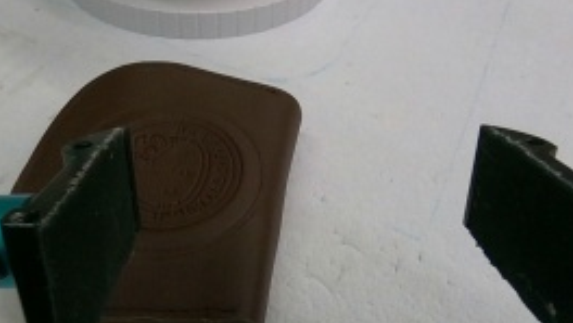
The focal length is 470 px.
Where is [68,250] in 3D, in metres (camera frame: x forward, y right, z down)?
(0.074, -0.035, 0.014)

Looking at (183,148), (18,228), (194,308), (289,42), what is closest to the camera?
(18,228)

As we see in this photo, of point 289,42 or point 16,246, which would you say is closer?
point 16,246

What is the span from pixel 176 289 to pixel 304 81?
0.134 meters

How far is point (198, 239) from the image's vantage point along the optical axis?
134mm

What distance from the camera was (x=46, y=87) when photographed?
212 millimetres

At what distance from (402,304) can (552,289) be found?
0.074m

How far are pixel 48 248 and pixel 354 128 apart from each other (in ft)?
0.520

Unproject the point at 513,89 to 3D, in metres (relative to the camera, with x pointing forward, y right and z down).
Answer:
(0.239, 0.111, -0.035)

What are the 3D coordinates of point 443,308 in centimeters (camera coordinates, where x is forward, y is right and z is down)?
(15.6, 5.2, 4.9)

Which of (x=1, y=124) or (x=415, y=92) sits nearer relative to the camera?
(x=1, y=124)

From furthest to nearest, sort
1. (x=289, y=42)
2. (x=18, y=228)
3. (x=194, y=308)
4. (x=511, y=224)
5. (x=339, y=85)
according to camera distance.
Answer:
1. (x=289, y=42)
2. (x=339, y=85)
3. (x=194, y=308)
4. (x=511, y=224)
5. (x=18, y=228)

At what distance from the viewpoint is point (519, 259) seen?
9.5cm

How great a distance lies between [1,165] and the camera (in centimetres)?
17.9

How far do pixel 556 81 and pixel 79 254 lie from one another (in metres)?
0.249

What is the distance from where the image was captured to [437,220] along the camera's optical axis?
0.593 feet

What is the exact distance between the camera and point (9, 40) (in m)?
0.234

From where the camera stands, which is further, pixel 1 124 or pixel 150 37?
pixel 150 37

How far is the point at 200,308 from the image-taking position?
12.3 centimetres

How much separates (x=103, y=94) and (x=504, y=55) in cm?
20.6

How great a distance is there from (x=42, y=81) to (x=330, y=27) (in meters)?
0.150

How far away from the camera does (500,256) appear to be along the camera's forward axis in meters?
0.102

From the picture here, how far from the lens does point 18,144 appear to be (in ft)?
0.615
